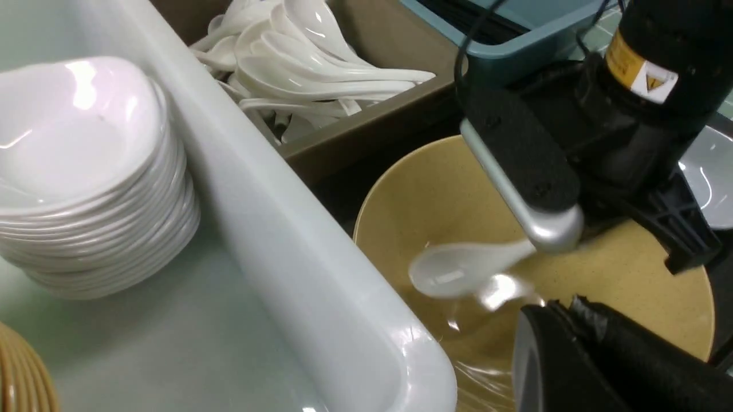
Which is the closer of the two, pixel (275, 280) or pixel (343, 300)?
pixel (343, 300)
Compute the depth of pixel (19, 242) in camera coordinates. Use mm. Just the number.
304
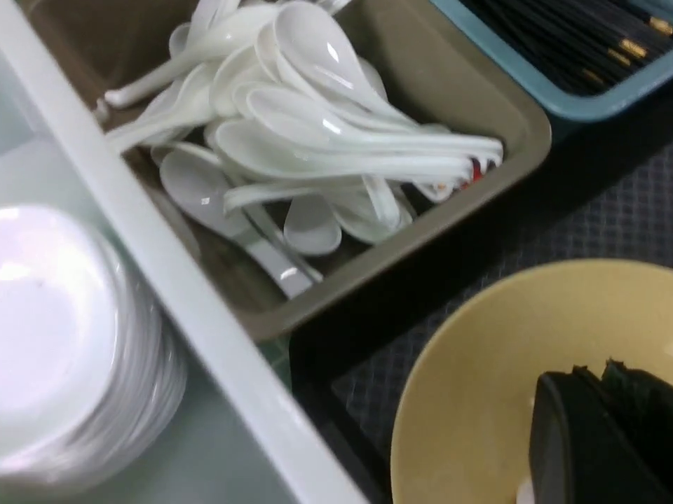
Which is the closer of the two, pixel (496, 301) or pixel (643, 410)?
pixel (643, 410)
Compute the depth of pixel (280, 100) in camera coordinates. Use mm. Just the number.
403
